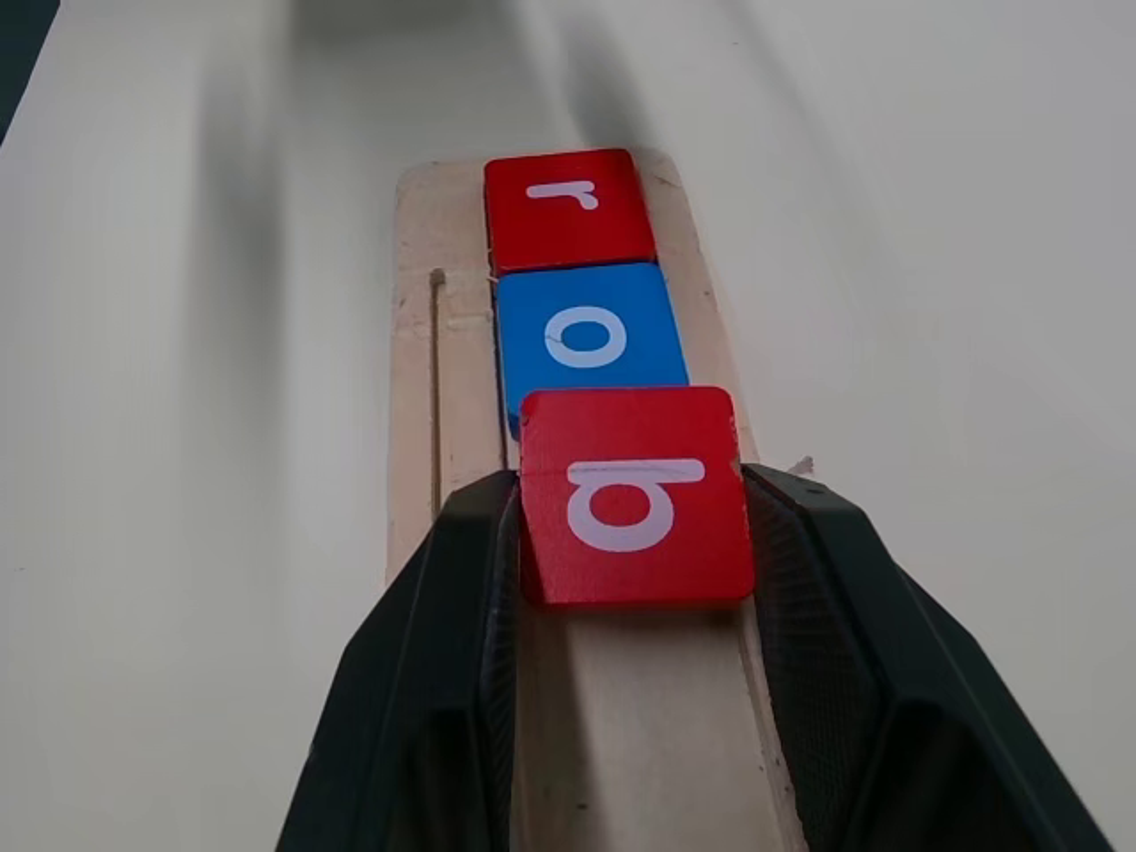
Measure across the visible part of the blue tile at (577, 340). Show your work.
Real size: about 2.9 cm
Endpoints: (503, 357), (673, 319)
Size in the image = sqrt((673 - 503)^2 + (357 - 319)^2) = 174 px
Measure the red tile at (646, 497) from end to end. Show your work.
Real size: about 3.0 cm
Endpoints: (523, 500), (745, 496)
Size in the image = sqrt((745 - 523)^2 + (500 - 496)^2) = 222 px
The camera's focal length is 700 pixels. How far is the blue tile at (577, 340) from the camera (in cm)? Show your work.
Depth = focal length * real size / size in the image = 700 * 2.9 / 174 = 11.7 cm
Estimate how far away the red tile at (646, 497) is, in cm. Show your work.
Depth = focal length * real size / size in the image = 700 * 3.0 / 222 = 9.5 cm
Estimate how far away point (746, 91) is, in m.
0.18
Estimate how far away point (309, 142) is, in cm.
17.0
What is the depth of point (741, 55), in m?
0.18
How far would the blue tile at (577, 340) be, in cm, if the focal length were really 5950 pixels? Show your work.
Depth = focal length * real size / size in the image = 5950 * 2.9 / 174 = 99.2 cm
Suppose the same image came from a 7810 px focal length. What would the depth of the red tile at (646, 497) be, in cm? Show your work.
Depth = focal length * real size / size in the image = 7810 * 3.0 / 222 = 105.5 cm
